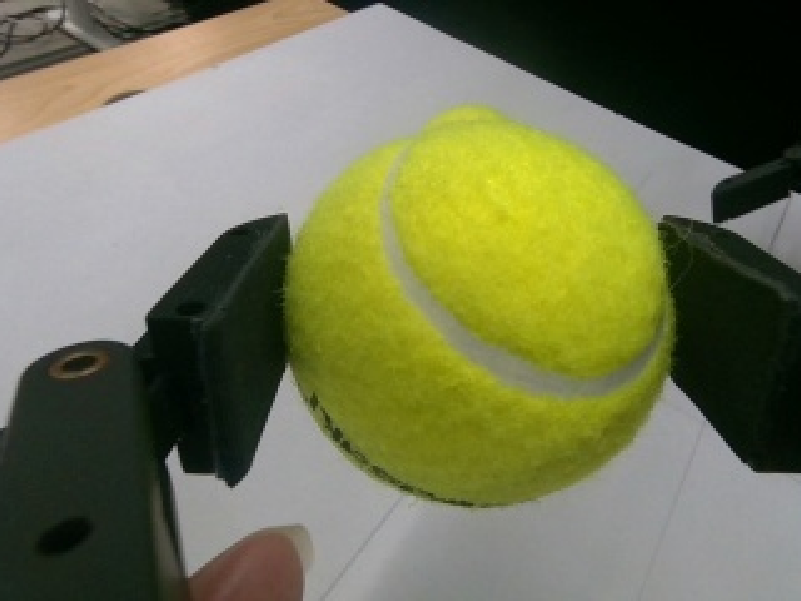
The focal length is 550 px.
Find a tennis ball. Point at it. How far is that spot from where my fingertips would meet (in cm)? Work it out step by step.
Where the fingertips would meet: at (461, 277), depth ≈ 10.8 cm
Tennis ball: at (479, 306), depth ≈ 6.3 cm
Forward = object depth − fingertip depth = 6.3 − 10.8 = -4.5 cm
Right of the fingertips ≈ 0.0 cm
Down from the fingertips ≈ 0.5 cm
Straight-line distance = √(forward² + right² + down²) = √((-4.5)² + 0.0² + 0.5²) = 4.5 cm
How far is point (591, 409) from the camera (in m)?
0.07
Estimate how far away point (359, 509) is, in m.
0.20
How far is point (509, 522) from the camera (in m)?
0.21
